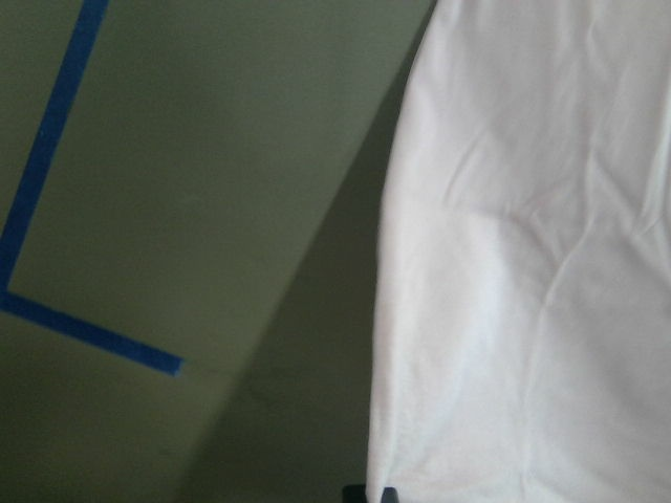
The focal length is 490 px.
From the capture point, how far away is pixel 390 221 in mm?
225

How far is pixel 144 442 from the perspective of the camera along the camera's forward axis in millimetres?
237

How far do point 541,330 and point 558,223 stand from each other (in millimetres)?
58

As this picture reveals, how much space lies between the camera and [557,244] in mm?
229

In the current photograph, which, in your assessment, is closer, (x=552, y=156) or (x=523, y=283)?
(x=552, y=156)

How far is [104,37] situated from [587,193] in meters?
0.229

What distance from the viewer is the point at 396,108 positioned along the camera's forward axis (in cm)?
22.1

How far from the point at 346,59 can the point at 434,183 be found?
69 mm

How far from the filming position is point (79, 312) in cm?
22.8

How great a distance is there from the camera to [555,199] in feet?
0.742

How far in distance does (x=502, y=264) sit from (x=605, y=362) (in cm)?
6.8

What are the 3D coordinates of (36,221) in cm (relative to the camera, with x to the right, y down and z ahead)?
(-13.7, -1.5, 22.2)

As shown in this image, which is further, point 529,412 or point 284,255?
point 529,412

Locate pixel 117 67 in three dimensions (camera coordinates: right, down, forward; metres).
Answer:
(-0.096, -0.083, 0.215)

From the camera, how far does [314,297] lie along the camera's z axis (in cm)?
23.1

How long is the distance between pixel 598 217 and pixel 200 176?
0.607 ft

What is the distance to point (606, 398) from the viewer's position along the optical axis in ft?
0.786

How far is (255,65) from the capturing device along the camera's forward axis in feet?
0.711

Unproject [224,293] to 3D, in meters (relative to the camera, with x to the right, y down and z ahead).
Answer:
(-0.052, 0.019, 0.229)

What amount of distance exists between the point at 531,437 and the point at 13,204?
276 millimetres
